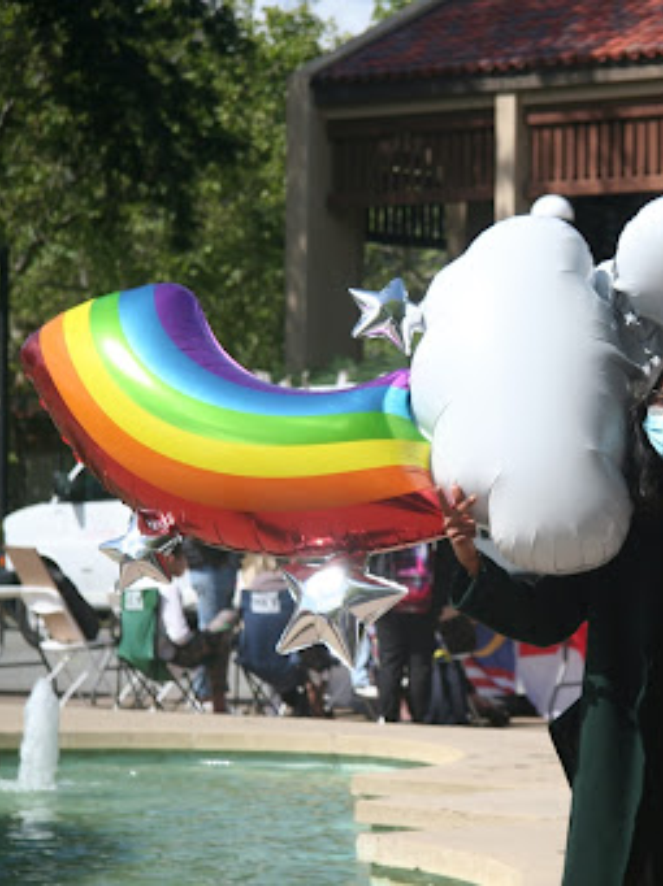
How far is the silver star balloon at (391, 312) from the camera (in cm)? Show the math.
Edges: (401, 278), (401, 353)
Physical span ≈ 19.6 cm
Span in the image = 353 − 278 = 75 px
Focal length ≈ 2410 px
Distance from the camera = focal length × physical span / span in the image = 2410 × 19.6 / 75 = 629.8 cm
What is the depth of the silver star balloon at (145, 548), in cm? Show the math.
Edges: (99, 545), (180, 545)
Physical span ≈ 20.9 cm
Span in the image = 180 − 99 = 81 px
Distance from the camera = focal length × physical span / span in the image = 2410 × 20.9 / 81 = 621.8 cm
